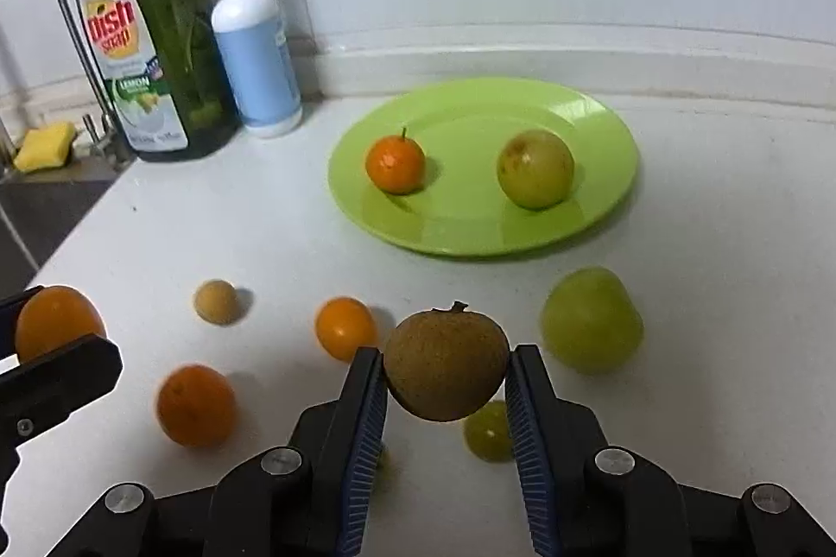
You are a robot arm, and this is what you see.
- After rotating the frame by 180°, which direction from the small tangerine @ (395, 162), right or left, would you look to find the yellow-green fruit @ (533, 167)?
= left
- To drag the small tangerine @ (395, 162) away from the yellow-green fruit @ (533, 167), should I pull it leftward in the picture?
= yes
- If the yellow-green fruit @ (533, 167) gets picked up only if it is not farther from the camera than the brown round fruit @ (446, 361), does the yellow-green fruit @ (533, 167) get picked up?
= no
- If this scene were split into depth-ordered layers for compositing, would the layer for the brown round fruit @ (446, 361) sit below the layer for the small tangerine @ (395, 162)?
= no
